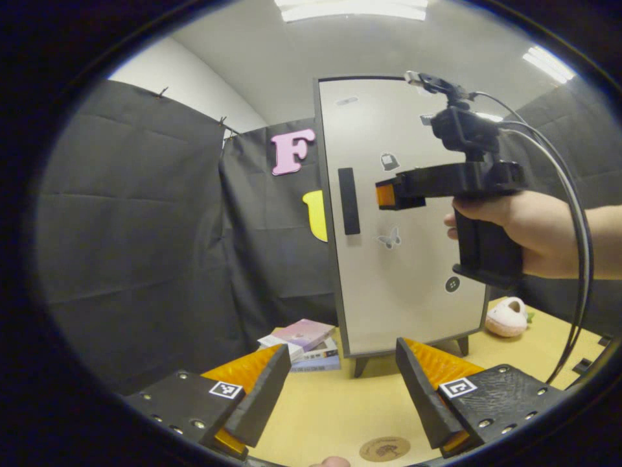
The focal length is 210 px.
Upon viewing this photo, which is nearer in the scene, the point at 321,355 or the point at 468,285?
the point at 468,285

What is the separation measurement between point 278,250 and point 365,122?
0.90 m

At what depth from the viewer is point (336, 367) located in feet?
1.94

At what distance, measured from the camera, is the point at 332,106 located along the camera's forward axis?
442 mm

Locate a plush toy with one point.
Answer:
[506, 316]

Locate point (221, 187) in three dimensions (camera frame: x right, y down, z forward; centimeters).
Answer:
(-58.4, -33.3, 123.2)

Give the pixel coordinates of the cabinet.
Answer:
(403, 214)

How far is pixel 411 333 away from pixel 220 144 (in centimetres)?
157.1

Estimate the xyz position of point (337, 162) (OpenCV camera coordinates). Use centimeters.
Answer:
(5.7, -18.1, 43.8)

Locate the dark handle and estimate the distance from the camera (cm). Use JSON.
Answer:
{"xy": [348, 201], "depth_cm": 43.2}

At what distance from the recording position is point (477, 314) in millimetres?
398

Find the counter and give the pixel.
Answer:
(339,415)

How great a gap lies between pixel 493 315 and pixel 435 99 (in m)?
0.86

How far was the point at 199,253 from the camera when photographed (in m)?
1.00

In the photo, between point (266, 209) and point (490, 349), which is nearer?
point (490, 349)

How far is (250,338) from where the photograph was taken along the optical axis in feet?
3.80

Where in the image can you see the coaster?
(384, 448)

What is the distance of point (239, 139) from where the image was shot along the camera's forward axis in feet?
4.12

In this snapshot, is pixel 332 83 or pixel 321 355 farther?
pixel 321 355

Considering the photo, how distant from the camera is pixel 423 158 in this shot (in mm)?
406

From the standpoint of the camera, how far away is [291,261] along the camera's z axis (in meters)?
1.14

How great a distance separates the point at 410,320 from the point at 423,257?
0.19m
